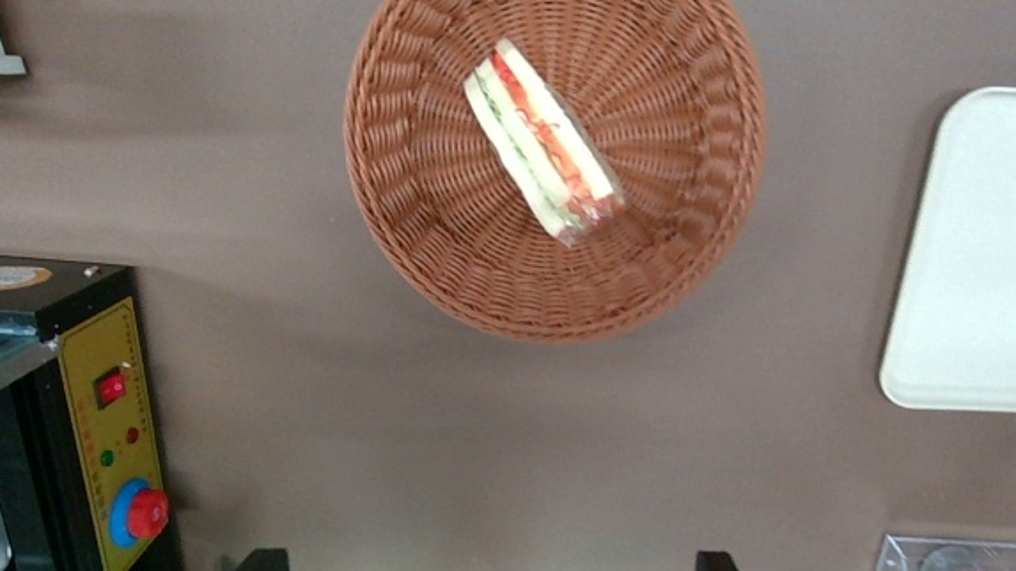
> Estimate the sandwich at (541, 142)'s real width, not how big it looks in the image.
About 2.1in.
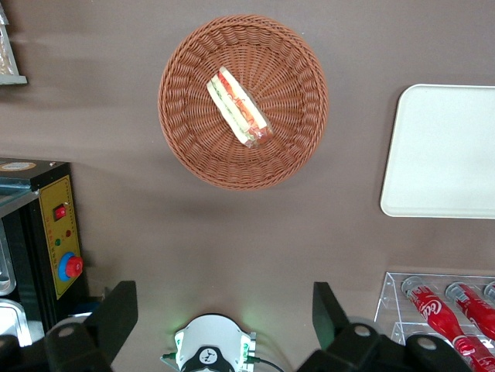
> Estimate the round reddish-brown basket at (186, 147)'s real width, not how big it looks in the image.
About 11.4in.
